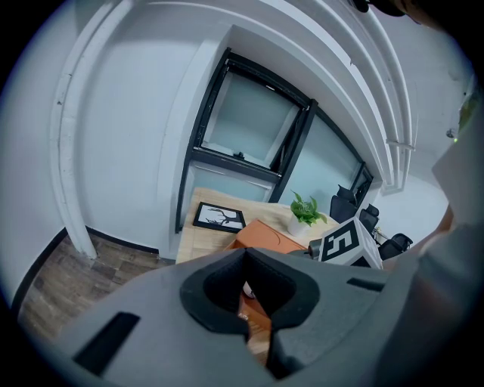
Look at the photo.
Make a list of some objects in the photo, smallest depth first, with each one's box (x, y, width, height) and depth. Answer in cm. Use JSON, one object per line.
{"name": "black picture frame", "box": [193, 202, 53, 32], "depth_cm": 36.7}
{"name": "potted green plant", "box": [288, 191, 39, 46], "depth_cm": 47.8}
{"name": "black framed window", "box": [175, 48, 187, 184], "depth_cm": 100.5}
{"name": "black office chair", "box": [330, 196, 27, 27], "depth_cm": 119.2}
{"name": "black office chair", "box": [337, 184, 19, 21], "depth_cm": 122.4}
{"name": "black framed window", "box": [275, 107, 88, 106], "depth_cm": 128.0}

